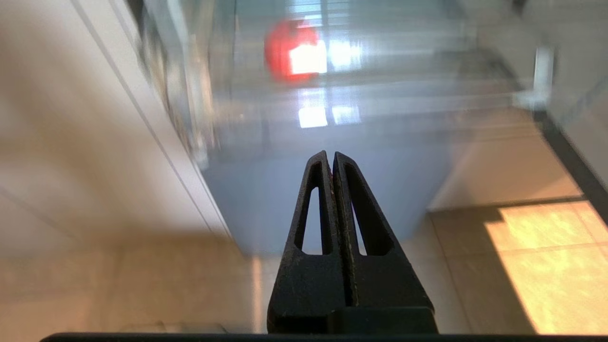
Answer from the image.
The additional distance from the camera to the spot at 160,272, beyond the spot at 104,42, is 24.6 inches.
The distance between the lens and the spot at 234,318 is 41.1 inches.
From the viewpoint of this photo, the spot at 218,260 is 45.5 inches away.
